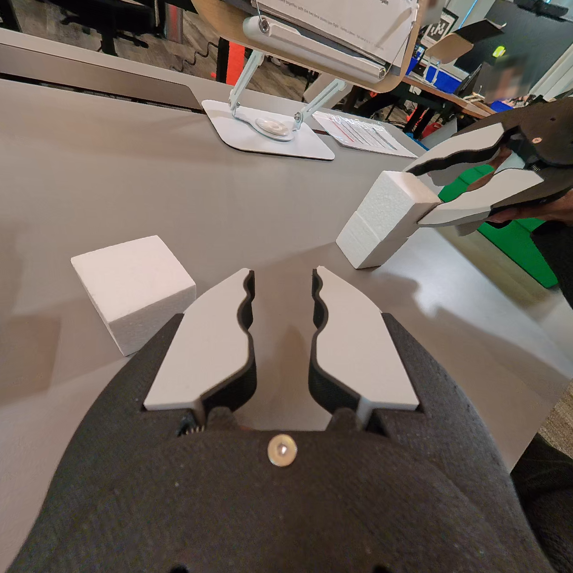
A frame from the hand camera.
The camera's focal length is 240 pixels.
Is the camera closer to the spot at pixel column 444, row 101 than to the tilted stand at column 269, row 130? nope
